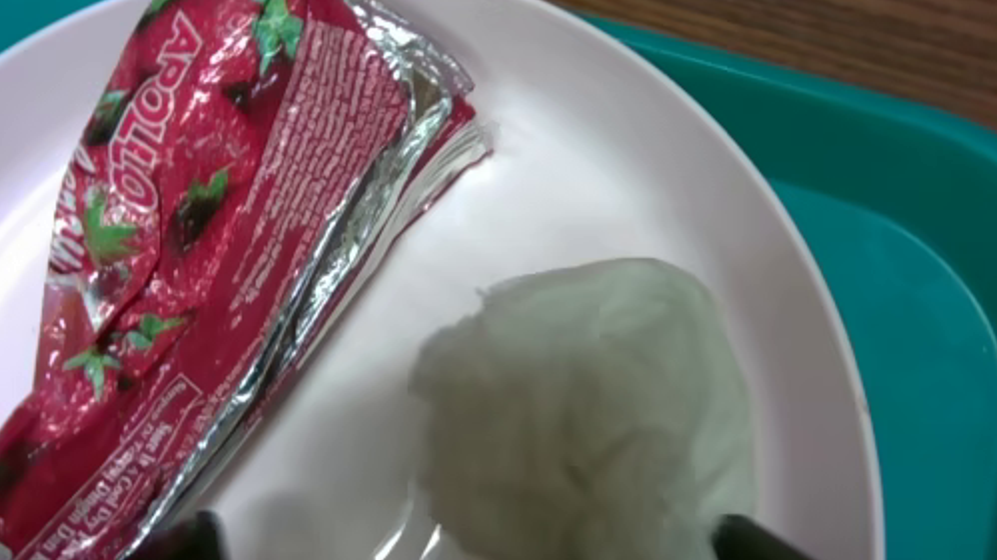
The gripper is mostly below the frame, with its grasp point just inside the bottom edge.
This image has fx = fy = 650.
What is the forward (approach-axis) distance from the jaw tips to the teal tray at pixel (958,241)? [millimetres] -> 41 mm
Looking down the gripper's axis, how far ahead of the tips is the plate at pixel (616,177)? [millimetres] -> 44 mm
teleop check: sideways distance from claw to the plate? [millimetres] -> 27 mm to the right
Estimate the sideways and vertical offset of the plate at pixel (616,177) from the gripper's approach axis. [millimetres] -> 27 mm to the right, 45 mm up
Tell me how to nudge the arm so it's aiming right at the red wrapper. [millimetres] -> 30 mm to the left, 52 mm up
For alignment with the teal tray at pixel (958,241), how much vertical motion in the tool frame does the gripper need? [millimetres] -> 34 mm up
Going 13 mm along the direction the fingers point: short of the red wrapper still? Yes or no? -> yes
